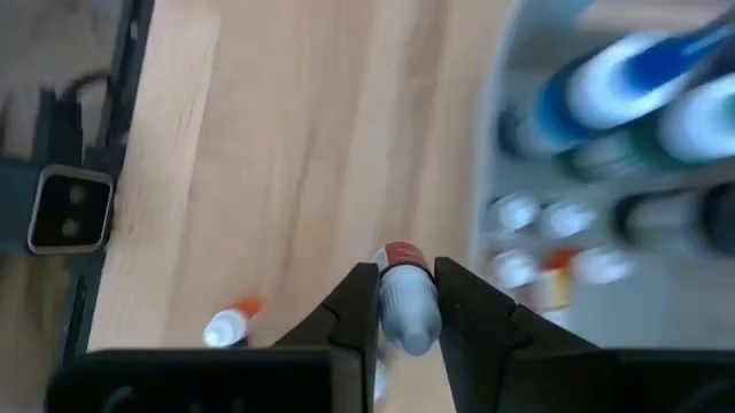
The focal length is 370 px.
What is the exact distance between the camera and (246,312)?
0.208 m

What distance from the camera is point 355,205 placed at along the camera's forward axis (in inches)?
8.77

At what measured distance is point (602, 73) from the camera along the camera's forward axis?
0.414 feet

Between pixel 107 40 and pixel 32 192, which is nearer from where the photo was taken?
pixel 32 192

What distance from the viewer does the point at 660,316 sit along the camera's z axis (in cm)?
21.6

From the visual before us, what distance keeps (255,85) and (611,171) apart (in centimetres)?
19.9

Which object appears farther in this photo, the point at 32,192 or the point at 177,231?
the point at 177,231

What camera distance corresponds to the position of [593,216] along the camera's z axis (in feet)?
0.711

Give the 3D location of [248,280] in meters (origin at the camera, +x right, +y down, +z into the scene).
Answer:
(-0.072, 0.043, 0.222)

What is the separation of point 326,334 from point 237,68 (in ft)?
0.689

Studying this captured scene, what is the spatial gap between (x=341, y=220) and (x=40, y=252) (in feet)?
0.496

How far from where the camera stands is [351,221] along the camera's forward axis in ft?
0.729

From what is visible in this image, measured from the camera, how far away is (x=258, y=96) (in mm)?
226

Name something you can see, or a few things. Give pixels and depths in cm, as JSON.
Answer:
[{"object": "small red-and-white food coloring bottle", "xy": [404, 304], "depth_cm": 8.7}]

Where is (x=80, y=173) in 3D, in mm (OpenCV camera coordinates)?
(-153, -18, 196)

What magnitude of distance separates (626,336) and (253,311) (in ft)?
0.715

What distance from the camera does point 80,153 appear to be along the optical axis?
0.662 feet
